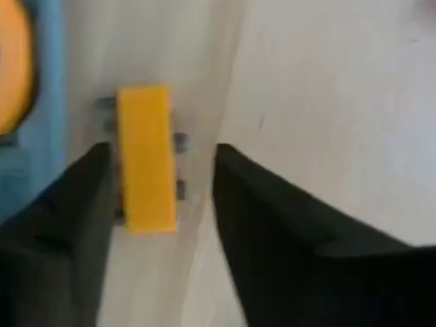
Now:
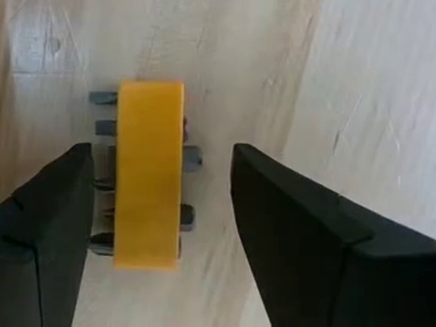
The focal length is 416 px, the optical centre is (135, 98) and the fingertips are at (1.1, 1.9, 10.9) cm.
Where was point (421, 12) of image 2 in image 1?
[325, 18]
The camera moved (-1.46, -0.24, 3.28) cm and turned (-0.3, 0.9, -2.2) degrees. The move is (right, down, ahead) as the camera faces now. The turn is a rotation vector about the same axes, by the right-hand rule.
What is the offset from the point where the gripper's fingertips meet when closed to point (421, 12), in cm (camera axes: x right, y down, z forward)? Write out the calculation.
Match in image 1: (325, 18)
Lens distortion: small
Without the rotation = (325, 18) rotated by (0.3, -0.9, 2.2) degrees = (320, 23)
Parallax in x = 320 − 421 = -101 px
Pixels from centre = 320 − 135 = 185 px
Depth = (focal length × move right − pixels from centre × move ahead) ÷ parallax = (416 × (-1.46) − 185 × 3.28) ÷ (-101) = (-607.36 − 606.8) ÷ (-101) = -1214.16 ÷ (-101) = 12.0 cm
Right of the camera ≈ 8.4 cm
Down from the camera ≈ -2.5 cm
Offset = (right, down, depth) − fingertips = (8.4, -2.5, 12.0) − (1.1, 1.9, 10.9) = (7.3, -4.4, 1.1) cm
Between the fingers? no
